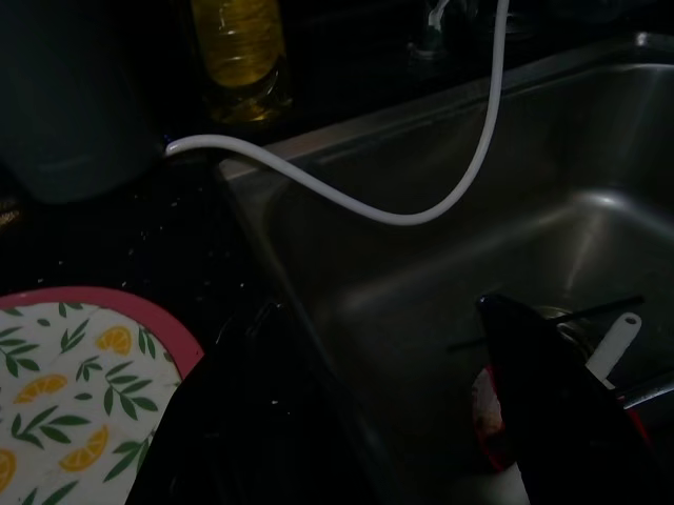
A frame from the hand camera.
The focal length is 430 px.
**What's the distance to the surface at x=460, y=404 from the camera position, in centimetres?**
40.7 cm

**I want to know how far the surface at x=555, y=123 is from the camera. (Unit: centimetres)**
48.1 cm

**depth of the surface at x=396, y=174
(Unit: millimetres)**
426 mm

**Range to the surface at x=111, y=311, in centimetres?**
20.6 cm

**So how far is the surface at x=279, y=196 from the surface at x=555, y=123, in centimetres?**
33.3 cm

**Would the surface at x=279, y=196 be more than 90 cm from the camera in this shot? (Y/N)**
N

